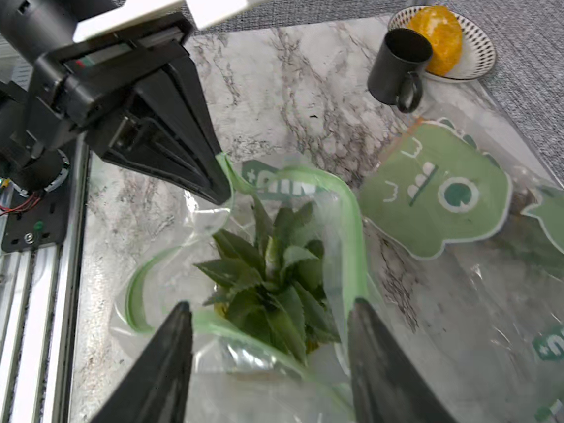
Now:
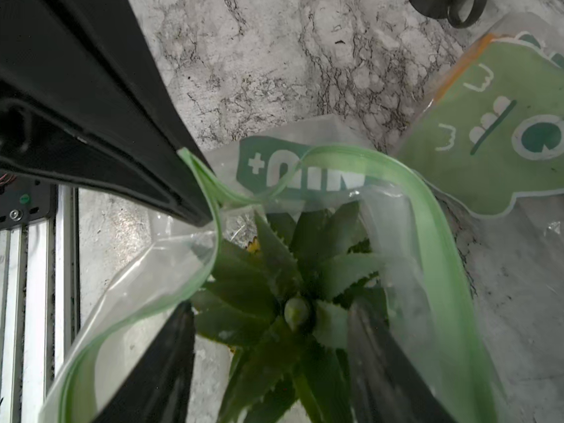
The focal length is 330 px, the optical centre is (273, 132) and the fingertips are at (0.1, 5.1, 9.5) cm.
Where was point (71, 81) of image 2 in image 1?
[173, 112]
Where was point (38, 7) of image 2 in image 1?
[168, 79]
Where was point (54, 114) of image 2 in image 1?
[166, 127]
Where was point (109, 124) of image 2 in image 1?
[188, 136]
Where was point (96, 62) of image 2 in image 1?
[186, 107]
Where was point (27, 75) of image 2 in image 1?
[158, 107]
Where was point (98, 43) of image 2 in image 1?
[188, 99]
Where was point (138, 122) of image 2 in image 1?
[199, 138]
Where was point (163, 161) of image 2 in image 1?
[208, 159]
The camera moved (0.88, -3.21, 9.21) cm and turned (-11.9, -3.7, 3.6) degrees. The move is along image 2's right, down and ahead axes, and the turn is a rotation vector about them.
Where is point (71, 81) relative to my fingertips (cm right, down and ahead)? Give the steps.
In image 1: (173, 112)
Lens distortion: small
Without the rotation = (173, 112) rotated by (11.9, 3.7, -3.6) degrees = (190, 48)
Disparity in x = 190 - 71 = 119 px
Pixels from centre = 190 - 273 = -83 px
Depth = (focal length * move right - pixels from centre * move ahead) / disparity = (330 * 0.88 - (-83) * 9.21) / 119 = (290.4 - (-764.43)) / 119 = 1054.83 / 119 = 8.9 cm
Right of the camera = (x - centre x) * depth / focal length = (71 - 273) * 8.9 / 330 = -5.4 cm
Down from the camera = (y - centre y) * depth / focal length = (81 - 132) * 8.9 / 330 = -1.4 cm
Offset = (right, down, depth) - fingertips = (-5.4, -1.4, 8.9) - (0.1, 5.1, 9.5) = (-5.5, -6.5, -0.6) cm
Would closing now pinch that exact spot? no
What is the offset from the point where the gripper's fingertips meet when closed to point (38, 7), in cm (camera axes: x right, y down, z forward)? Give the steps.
In image 1: (168, 79)
Lens distortion: small
Without the rotation = (168, 79) rotated by (11.9, 3.7, -3.6) degrees = (181, 13)
Disparity in x = 181 - 38 = 143 px
Pixels from centre = 181 - 273 = -92 px
Depth = (focal length * move right - pixels from centre * move ahead) / disparity = (330 * 0.88 - (-92) * 9.21) / 143 = (290.4 - (-847.32)) / 143 = 1137.72 / 143 = 8.0 cm
Right of the camera ≈ -5.7 cm
Down from the camera ≈ -2.8 cm
Offset = (right, down, depth) - fingertips = (-5.7, -2.8, 8.0) - (0.1, 5.1, 9.5) = (-5.8, -7.9, -1.5) cm
Would closing now pinch that exact spot? no
